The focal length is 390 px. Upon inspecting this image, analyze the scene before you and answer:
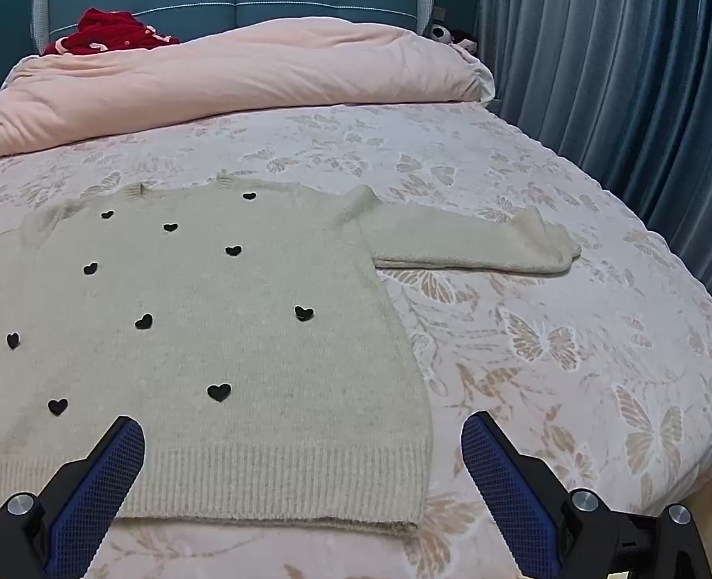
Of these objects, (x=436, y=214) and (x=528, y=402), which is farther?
(x=436, y=214)

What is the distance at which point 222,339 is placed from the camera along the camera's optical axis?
365 mm

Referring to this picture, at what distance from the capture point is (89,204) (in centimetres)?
52.4

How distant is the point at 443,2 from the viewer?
5.969ft

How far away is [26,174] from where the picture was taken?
2.102 feet

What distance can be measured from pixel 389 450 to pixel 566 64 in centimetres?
182.6

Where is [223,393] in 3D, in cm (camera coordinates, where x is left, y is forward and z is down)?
(11.2, 31.4, 8.8)

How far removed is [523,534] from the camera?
7.2 centimetres

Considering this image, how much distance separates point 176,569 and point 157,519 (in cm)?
4.3

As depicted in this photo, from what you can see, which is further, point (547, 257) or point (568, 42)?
point (568, 42)

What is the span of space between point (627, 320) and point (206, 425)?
0.577 metres

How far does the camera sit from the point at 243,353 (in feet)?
1.162

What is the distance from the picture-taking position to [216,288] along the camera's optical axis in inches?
16.47

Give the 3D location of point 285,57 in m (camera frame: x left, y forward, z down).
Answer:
(0.193, 1.055, -0.722)

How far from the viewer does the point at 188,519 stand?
233mm

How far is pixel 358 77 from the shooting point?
1142mm

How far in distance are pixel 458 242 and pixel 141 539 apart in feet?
1.765

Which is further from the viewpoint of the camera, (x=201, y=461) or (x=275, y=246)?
(x=275, y=246)

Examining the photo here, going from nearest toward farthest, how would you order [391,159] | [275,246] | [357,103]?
[275,246], [391,159], [357,103]

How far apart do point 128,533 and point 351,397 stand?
217mm

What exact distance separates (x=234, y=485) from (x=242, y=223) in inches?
14.51

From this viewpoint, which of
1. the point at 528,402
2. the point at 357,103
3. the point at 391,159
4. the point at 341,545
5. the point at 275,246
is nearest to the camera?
the point at 341,545

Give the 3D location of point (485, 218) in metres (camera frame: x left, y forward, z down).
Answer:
(-0.231, 0.665, -0.125)
